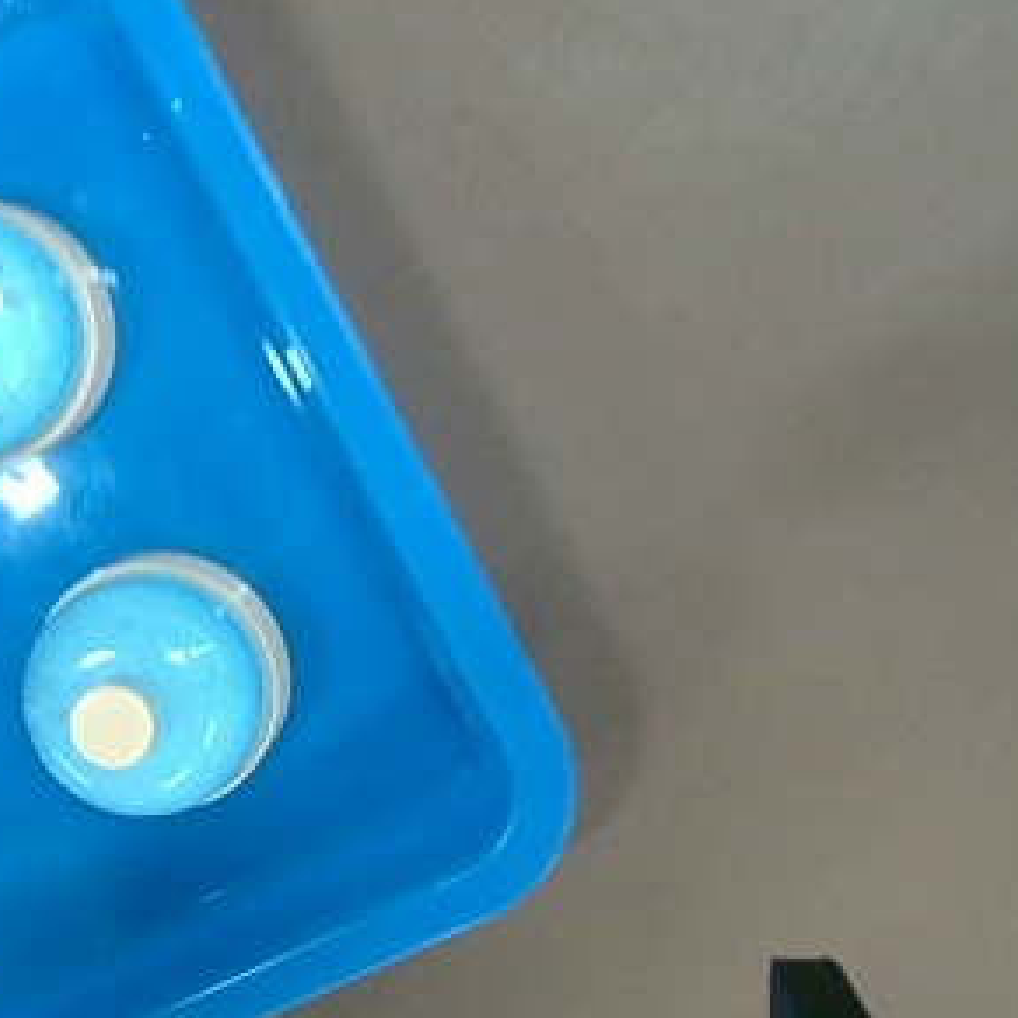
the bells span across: 62 millimeters
